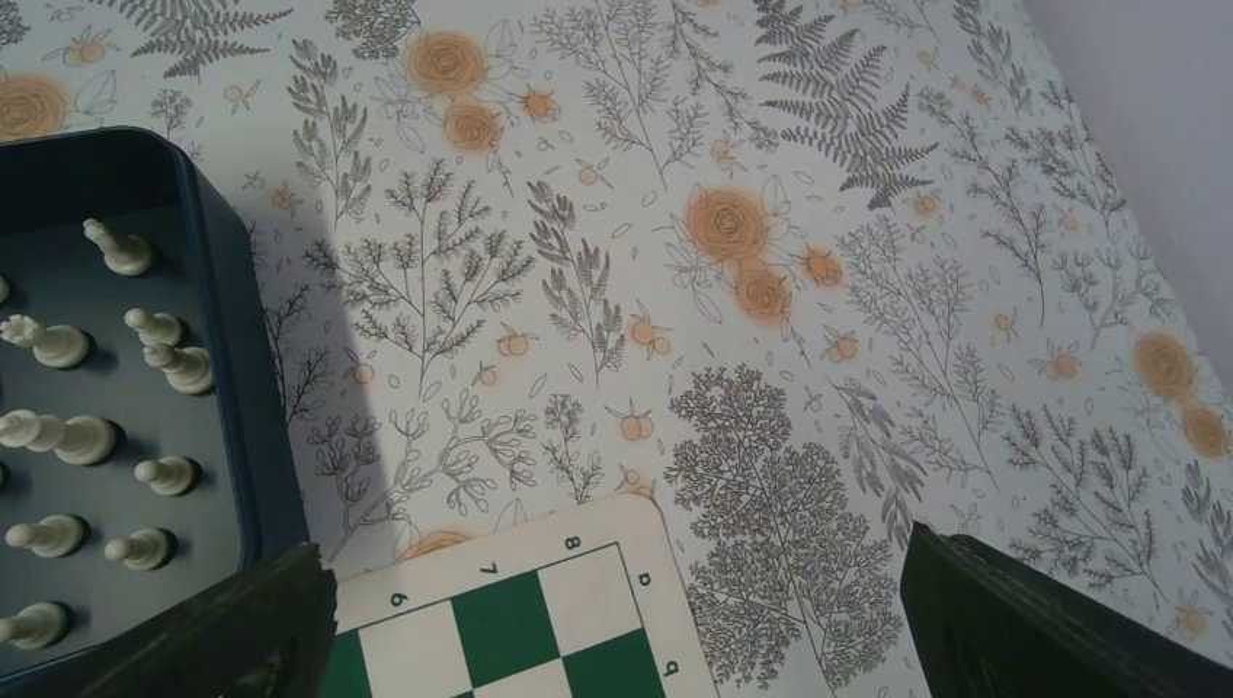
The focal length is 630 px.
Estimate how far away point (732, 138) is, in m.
0.346
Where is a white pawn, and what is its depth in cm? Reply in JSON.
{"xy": [125, 250], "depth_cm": 26.2}
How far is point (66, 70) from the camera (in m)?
0.295
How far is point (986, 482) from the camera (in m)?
0.313
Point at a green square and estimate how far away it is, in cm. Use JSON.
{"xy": [502, 621], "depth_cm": 25.8}
